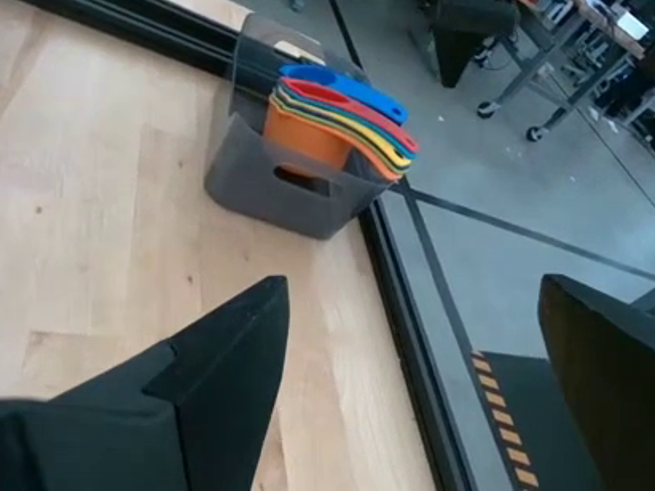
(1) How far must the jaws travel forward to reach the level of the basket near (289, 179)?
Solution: Looks like 0.275 m.
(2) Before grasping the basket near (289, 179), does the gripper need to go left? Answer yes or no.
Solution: Yes
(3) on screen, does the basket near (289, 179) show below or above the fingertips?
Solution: In the image, the basket near (289, 179) is above the fingertips.
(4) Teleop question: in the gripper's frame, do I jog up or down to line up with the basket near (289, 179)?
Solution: It's down.
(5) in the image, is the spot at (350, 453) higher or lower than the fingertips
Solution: The spot at (350, 453) is lower in the image.
